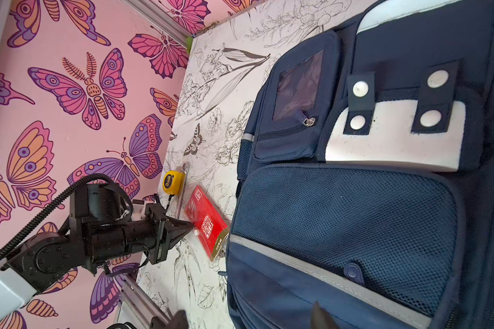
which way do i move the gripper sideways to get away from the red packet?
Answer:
Right
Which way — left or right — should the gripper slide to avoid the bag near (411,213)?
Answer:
Left
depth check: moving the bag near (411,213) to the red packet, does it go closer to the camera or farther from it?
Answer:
Farther
